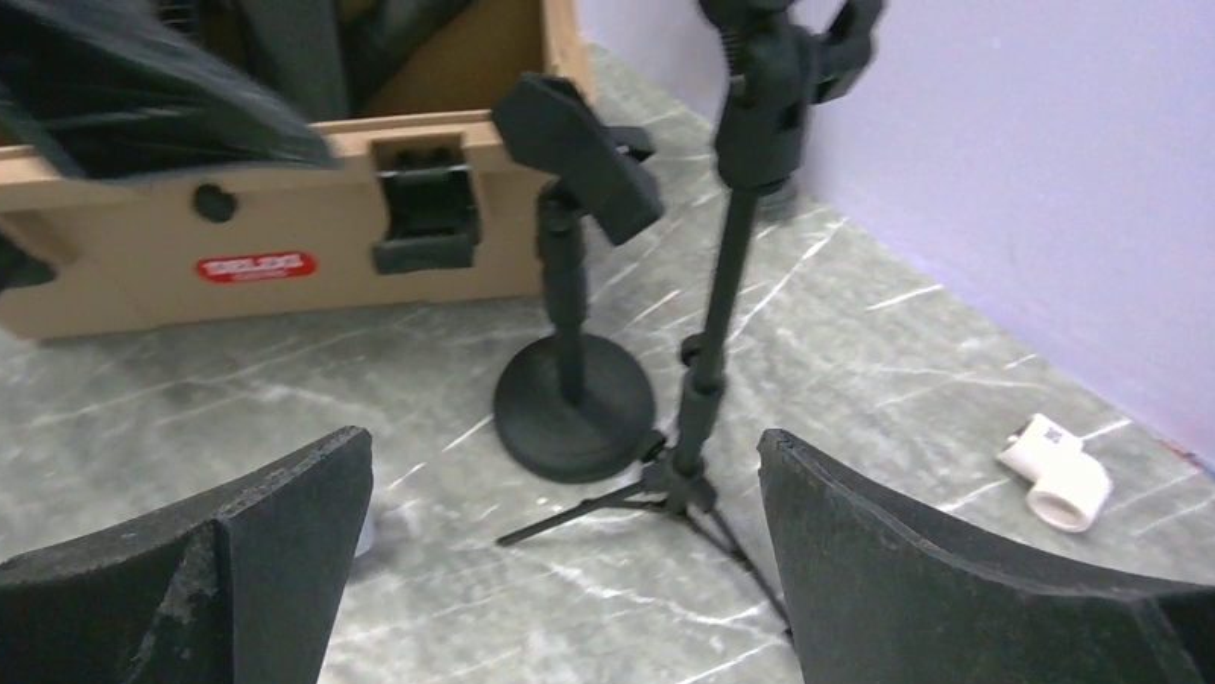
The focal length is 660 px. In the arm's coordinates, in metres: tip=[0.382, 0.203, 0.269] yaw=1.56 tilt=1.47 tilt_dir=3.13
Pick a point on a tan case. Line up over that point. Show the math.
Tan case: at (122, 236)
Where the gripper would land: (580, 661)
Error right in the picture ≈ -0.278 m
Error up in the picture ≈ 0.218 m
Picture right, in the arm's axes = (cos(yaw), sin(yaw)) = (cos(1.56), sin(1.56)) = (0.011, 1.000)
Picture up, in the arm's axes = (-sin(yaw), cos(yaw)) = (-1.000, 0.011)
Move = error right × picture right + error up × picture up = -0.278 × (0.011, 1.000) + 0.218 × (-1.000, 0.011) = (-0.221, -0.276) m
Goal = tip + move = (0.382, 0.203) + (-0.221, -0.276) = (0.161, -0.073) m
Length of the move = √((-0.221)² + (-0.276)²) = 0.354 m
Lined up before moving (within 0.02 m)? 0.354 ≥ 0.02, so no
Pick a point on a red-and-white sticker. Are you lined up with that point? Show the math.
Red-and-white sticker: at (233, 269)
Where the gripper would land: (580, 661)
Error right in the picture ≈ -0.231 m
Error up in the picture ≈ 0.228 m
Picture right, in the arm's axes = (cos(yaw), sin(yaw)) = (cos(1.56), sin(1.56)) = (0.011, 1.000)
Picture up, in the arm's axes = (-sin(yaw), cos(yaw)) = (-1.000, 0.011)
Move = error right × picture right + error up × picture up = -0.231 × (0.011, 1.000) + 0.228 × (-1.000, 0.011) = (-0.231, -0.228) m
Goal = tip + move = (0.382, 0.203) + (-0.231, -0.228) = (0.151, -0.025) m
Length of the move = √((-0.231)² + (-0.228)²) = 0.325 m
Lined up (within 0.02 m)? 0.325 ≥ 0.02, so no
